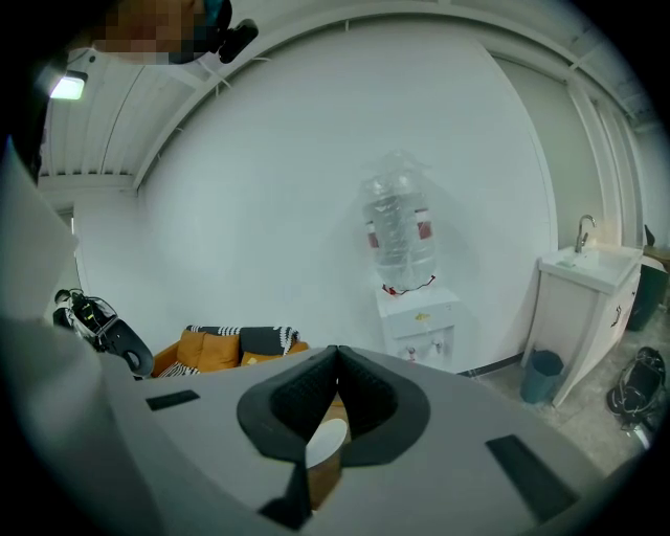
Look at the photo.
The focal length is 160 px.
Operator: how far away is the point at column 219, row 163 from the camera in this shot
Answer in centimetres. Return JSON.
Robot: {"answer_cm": 88.7}
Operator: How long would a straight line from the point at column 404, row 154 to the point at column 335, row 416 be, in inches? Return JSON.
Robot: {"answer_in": 34.3}
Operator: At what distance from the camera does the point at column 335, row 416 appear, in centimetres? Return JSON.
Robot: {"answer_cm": 36.0}
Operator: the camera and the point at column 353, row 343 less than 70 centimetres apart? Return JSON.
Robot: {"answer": false}
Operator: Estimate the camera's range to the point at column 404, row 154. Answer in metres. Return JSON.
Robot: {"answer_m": 0.461}
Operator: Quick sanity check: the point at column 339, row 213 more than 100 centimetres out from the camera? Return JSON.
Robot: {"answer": false}
